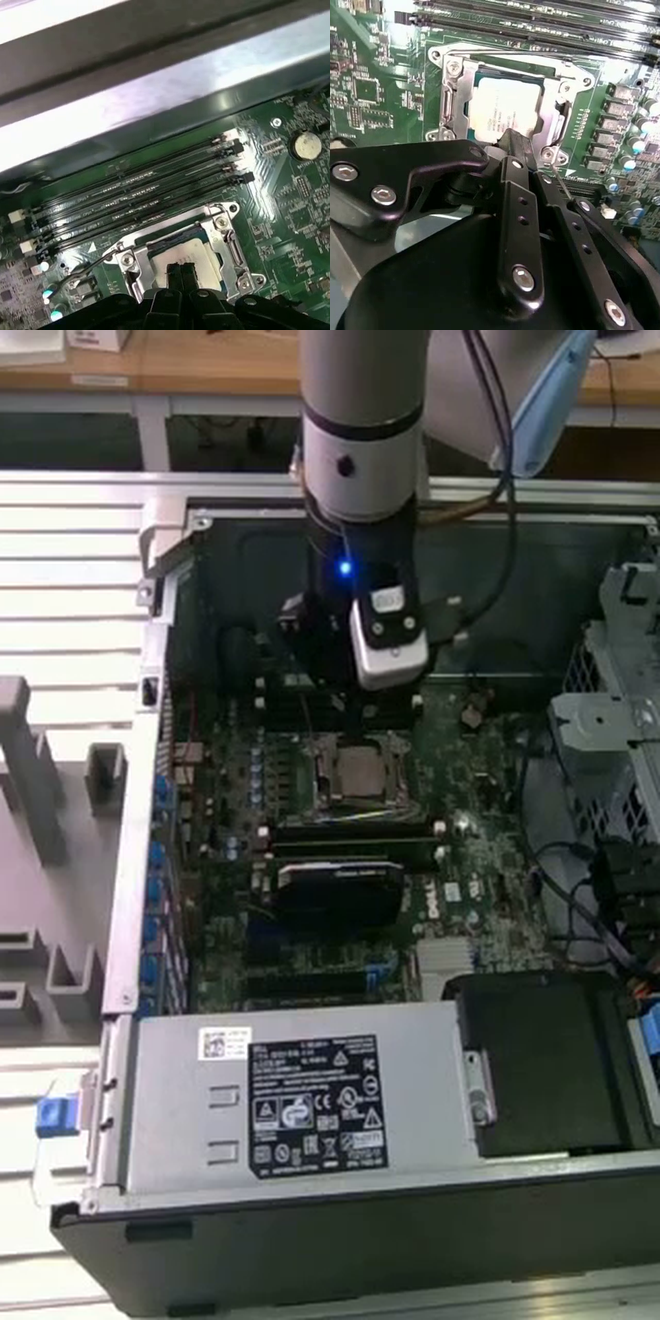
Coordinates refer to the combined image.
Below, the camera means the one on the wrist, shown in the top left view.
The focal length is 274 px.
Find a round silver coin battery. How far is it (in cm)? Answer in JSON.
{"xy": [306, 144], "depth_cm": 19.4}
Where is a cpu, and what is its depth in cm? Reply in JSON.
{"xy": [175, 254], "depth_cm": 18.4}
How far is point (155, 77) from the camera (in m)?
0.044
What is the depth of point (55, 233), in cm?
18.6
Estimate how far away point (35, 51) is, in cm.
4.2
